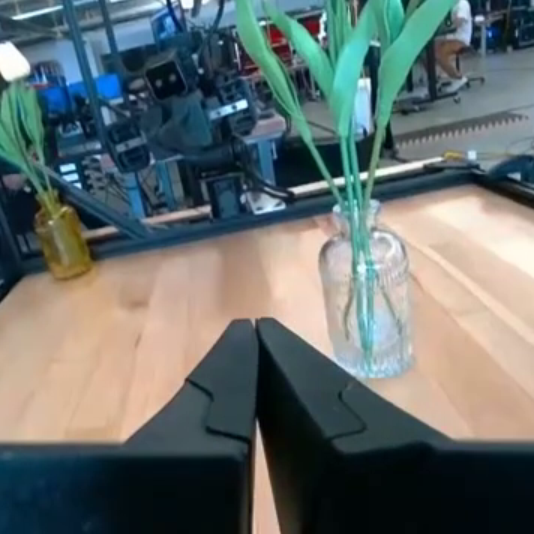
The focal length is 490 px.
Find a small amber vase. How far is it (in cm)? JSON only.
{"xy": [65, 240], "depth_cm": 70.4}
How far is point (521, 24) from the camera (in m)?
5.04
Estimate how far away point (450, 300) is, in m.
0.44
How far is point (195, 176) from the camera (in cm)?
74.3
